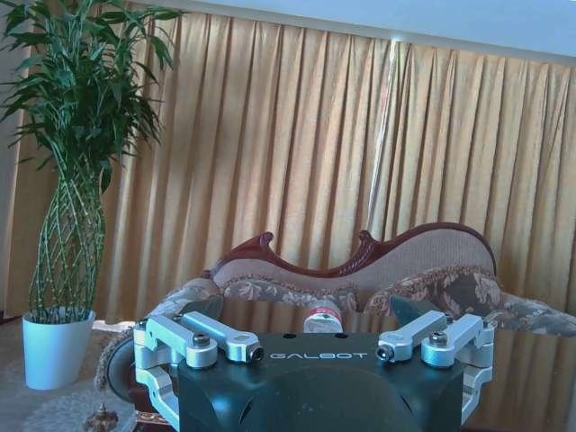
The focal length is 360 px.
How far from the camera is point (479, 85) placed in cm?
262.4

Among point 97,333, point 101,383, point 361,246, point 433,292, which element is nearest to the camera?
point 101,383

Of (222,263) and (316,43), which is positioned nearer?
(222,263)

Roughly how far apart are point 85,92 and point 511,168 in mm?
2826

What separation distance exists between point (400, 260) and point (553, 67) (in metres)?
2.027

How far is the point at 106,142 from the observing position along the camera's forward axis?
183.0 centimetres

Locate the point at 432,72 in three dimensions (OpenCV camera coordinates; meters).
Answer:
(1.055, -1.097, 2.608)

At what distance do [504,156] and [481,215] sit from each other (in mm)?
477

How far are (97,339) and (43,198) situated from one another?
1.073 metres

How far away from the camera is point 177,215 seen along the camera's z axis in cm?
254.9

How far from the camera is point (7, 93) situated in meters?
2.229

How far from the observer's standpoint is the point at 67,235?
1828 millimetres

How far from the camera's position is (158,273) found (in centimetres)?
254.1

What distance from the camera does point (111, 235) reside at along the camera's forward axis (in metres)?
2.506

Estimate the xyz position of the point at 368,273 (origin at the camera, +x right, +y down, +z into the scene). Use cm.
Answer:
(45.0, 30.1, 203.0)

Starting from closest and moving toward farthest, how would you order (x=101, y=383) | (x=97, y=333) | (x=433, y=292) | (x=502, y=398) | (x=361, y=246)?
(x=502, y=398) → (x=101, y=383) → (x=433, y=292) → (x=361, y=246) → (x=97, y=333)

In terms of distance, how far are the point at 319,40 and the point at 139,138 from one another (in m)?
1.456

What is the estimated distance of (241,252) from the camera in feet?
6.610

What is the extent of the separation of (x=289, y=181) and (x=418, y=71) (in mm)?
1251

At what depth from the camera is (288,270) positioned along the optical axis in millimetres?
2019

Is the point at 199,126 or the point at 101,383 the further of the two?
the point at 199,126

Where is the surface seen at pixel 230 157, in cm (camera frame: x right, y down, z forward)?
(-42.3, -45.6, 254.7)
